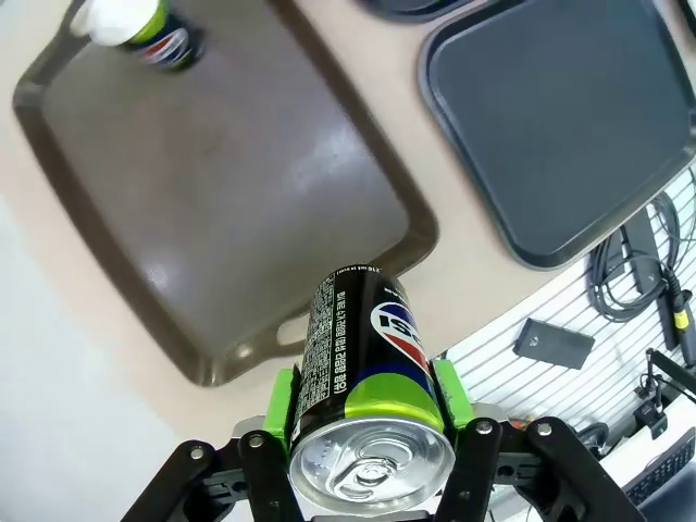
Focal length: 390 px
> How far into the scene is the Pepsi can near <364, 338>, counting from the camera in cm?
13
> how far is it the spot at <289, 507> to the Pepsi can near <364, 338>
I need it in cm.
6
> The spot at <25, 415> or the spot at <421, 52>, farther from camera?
spot at <25, 415>
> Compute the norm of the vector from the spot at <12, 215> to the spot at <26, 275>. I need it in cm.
7
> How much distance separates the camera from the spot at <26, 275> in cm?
35
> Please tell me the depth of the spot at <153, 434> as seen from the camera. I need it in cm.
42
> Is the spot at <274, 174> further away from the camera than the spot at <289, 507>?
yes
